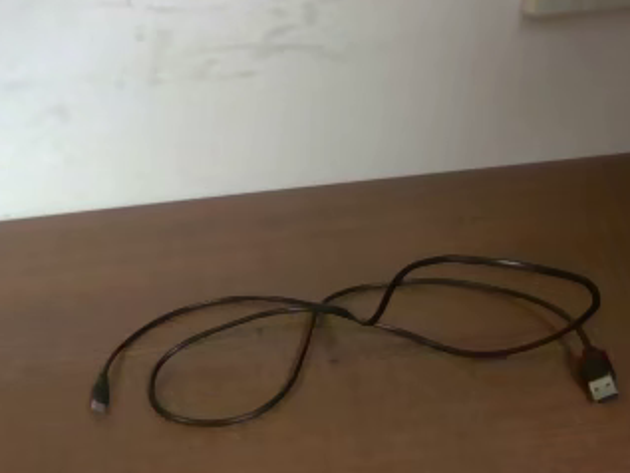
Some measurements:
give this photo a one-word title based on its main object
cable
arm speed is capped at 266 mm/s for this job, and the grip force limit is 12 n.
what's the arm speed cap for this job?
the arm speed is capped at 266 mm/s.
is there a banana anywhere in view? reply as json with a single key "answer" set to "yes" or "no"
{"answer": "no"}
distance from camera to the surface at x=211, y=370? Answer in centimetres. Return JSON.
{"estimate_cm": 39}
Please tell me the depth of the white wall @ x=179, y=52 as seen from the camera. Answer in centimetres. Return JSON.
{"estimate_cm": 57}
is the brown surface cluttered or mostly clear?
mostly clear
